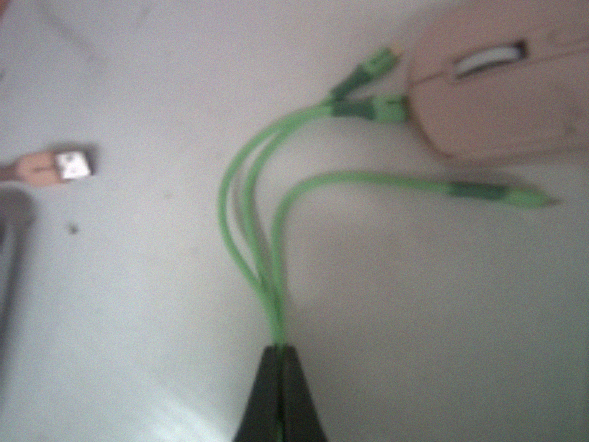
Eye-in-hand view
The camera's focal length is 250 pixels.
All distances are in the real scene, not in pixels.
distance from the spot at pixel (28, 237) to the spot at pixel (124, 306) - 5.7 centimetres
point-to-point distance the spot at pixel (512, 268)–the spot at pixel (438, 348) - 4.0 centimetres
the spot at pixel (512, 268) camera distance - 10.1 centimetres
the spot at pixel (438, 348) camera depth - 9.8 centimetres
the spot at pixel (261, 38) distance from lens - 11.8 centimetres
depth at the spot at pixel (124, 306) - 10.2 centimetres
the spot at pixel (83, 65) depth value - 11.9 centimetres
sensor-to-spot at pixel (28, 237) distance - 10.7 centimetres
